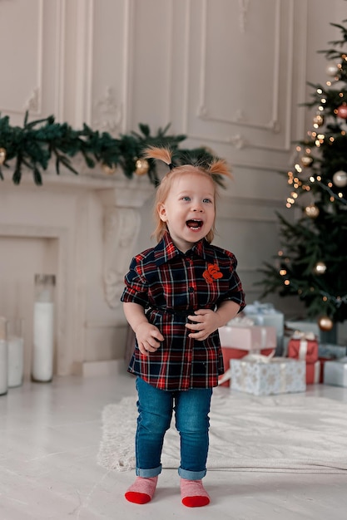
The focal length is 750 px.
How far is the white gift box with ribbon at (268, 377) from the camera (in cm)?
374.8
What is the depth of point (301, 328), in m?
4.625
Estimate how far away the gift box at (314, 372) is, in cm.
407.4
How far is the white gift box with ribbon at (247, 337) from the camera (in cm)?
396.3
